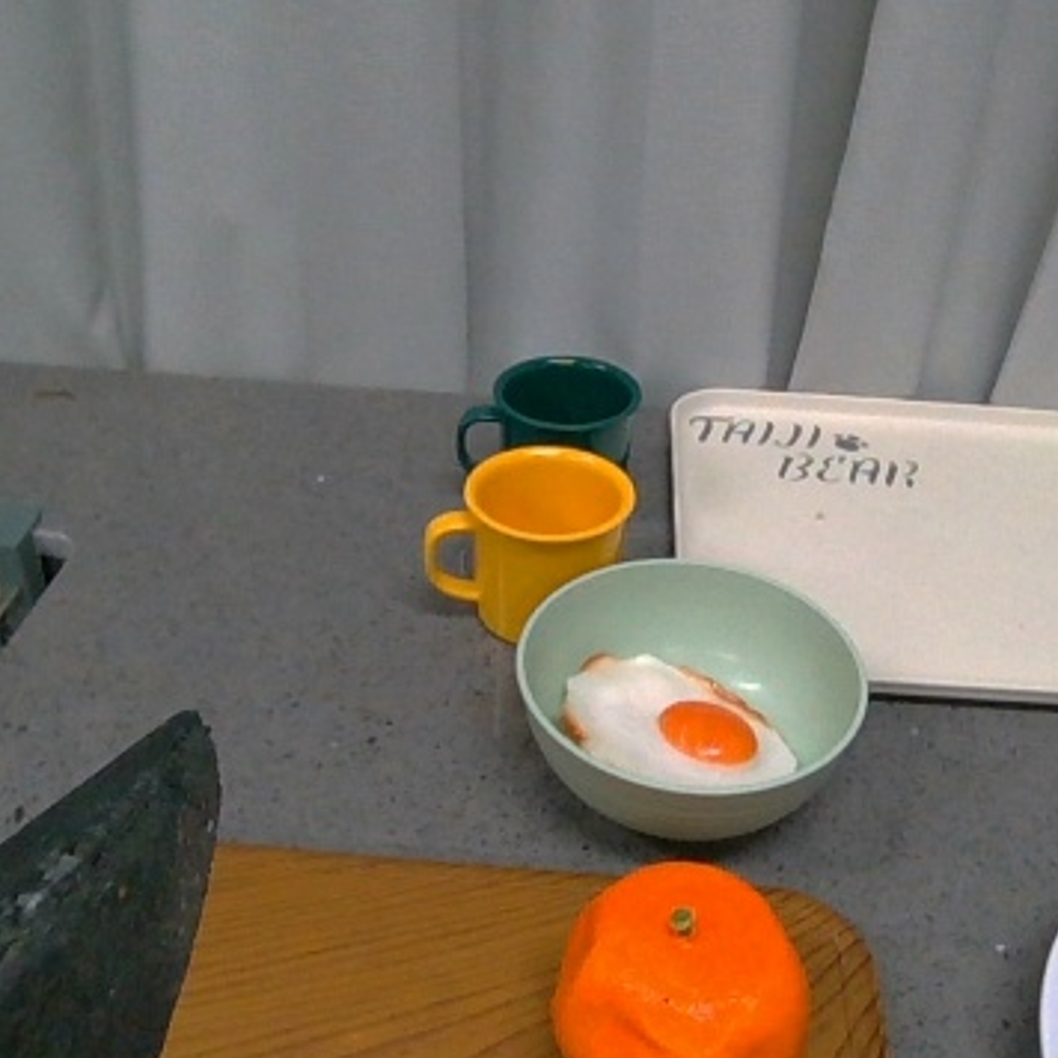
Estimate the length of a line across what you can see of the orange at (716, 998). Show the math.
Actual size ≈ 7.1 cm
Edge pixels: (554, 998), (809, 998)
Size in the image = 809 − 554 = 255 px
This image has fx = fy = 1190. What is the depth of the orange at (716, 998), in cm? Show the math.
Distance = focal length × actual size ÷ size in the image = 1190 × 7.1 ÷ 255 = 33.1 cm
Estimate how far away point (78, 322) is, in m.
0.74
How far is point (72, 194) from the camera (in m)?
0.70
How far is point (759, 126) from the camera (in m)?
0.64
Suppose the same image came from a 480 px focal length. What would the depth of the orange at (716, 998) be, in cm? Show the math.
Distance = focal length × actual size ÷ size in the image = 480 × 7.1 ÷ 255 = 13.4 cm
